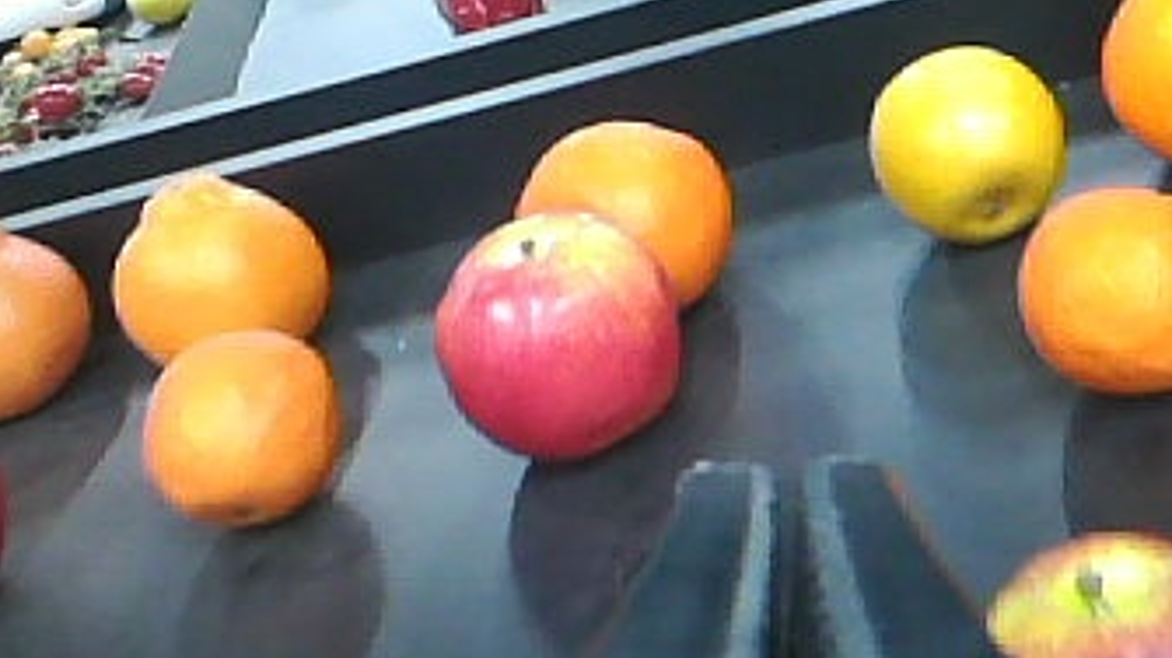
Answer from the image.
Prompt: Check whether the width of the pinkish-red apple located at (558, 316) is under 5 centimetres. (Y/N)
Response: N

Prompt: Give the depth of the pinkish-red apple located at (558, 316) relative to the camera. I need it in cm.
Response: 60.1

